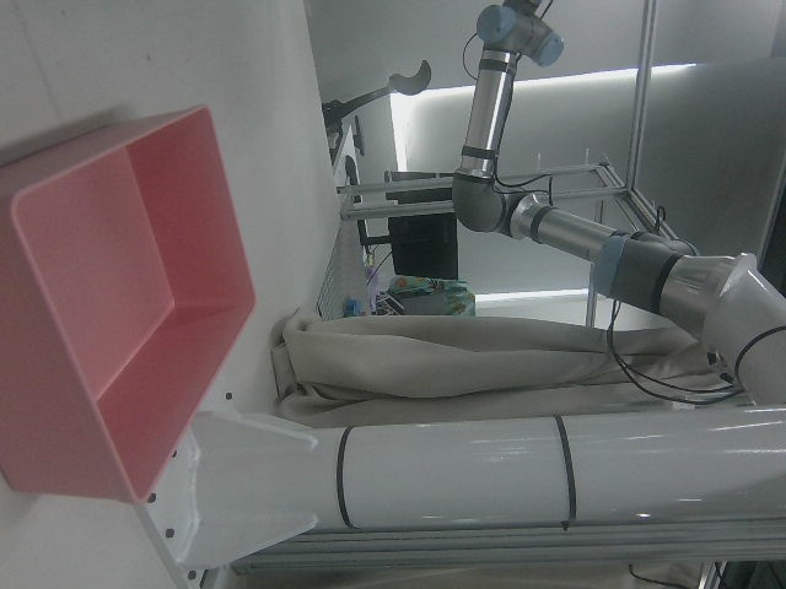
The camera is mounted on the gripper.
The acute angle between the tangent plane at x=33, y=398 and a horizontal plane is 88°.
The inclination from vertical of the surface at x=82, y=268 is 89°.
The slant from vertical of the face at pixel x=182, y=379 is 0°.
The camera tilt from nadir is 84°.
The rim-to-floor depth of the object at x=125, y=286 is 0.099 m.
